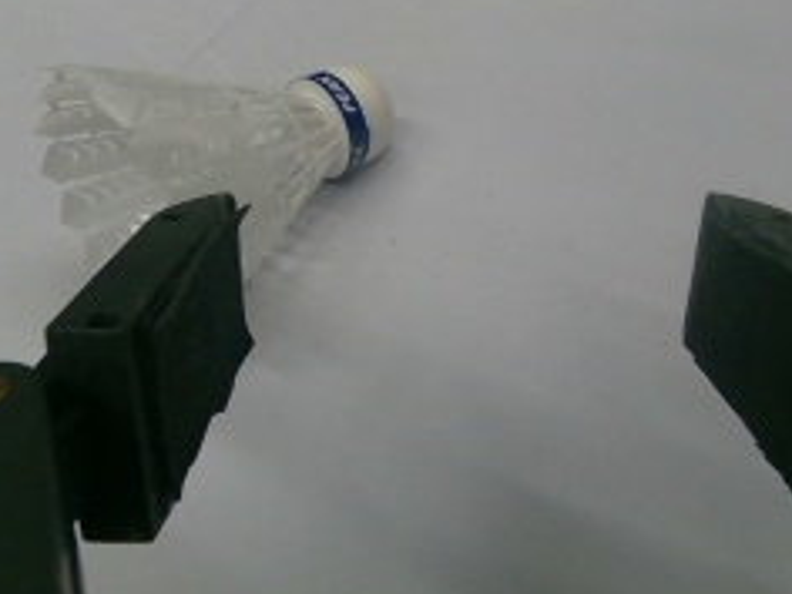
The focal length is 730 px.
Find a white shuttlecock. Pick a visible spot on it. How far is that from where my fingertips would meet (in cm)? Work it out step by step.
Where the fingertips would meet: pixel (466, 267), depth ≈ 11.2 cm
White shuttlecock: pixel (166, 139), depth ≈ 13.7 cm
Ahead = object depth − fingertip depth = 13.7 − 11.2 = 2.5 cm
Right of the fingertips ≈ -5.4 cm
Down from the fingertips ≈ -2.3 cm
Distance = √(ahead² + right² + down²) = √(2.5² + (-5.4)² + (-2.3)²) = 6.4 cm
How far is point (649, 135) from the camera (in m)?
0.19
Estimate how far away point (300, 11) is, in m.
0.25
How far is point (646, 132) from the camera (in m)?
0.19
